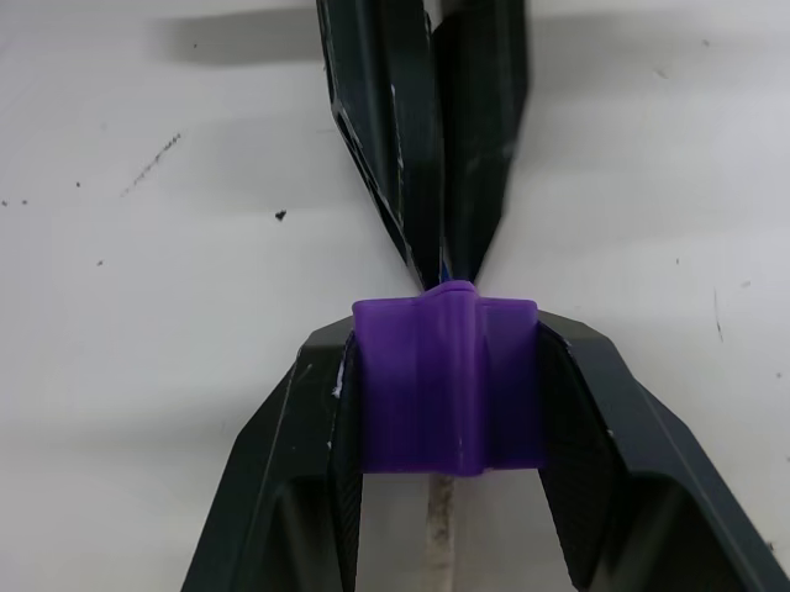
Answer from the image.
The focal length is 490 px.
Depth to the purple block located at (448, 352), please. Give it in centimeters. Roughly 7.7 cm
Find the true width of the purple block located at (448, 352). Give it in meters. Roughly 0.029 m
